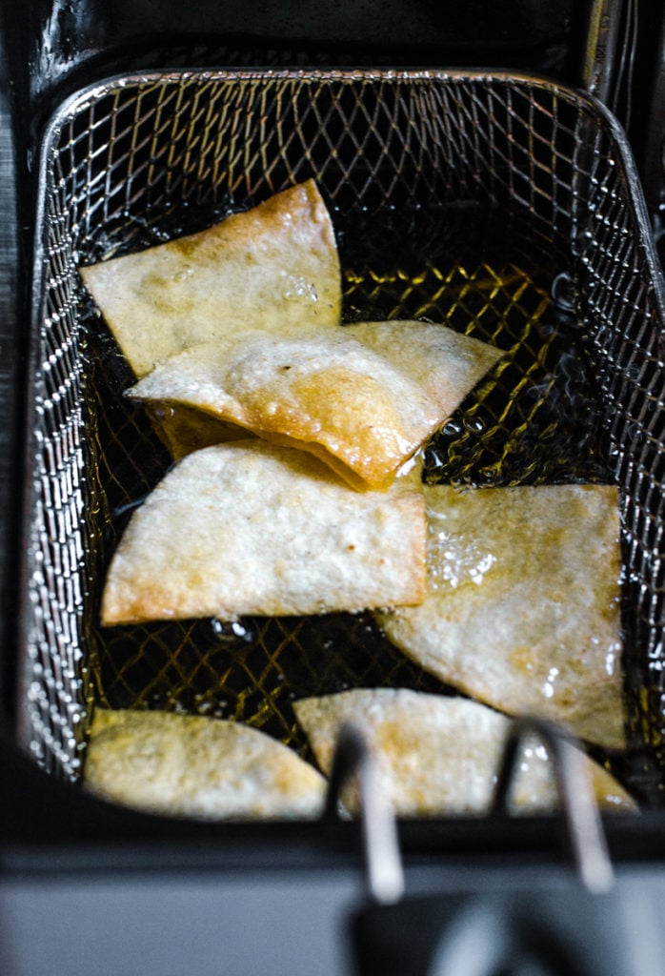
Q1. Say the depth of the triangular tortilla piece at pixel [331, 389]. Give it in cm.
A1. The triangular tortilla piece at pixel [331, 389] is at a depth of 42.7 cm.

Q2. Estimate the true distance between the triangular tortilla piece at pixel [331, 389] and point [20, 419]. Give it in cm.
A2. The straight-line distance between the triangular tortilla piece at pixel [331, 389] and point [20, 419] is 8.7 cm.

Q3. distance from camera to point [20, 419], in cm?
A3. Judging by eye, point [20, 419] is 38.7 cm from the camera.

